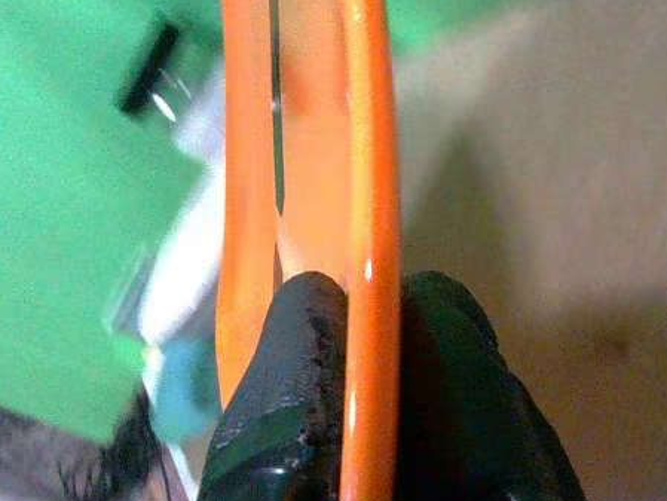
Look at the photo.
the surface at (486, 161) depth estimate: 28.7 cm
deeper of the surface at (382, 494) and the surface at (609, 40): The surface at (609, 40)
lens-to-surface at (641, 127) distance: 21.7 cm
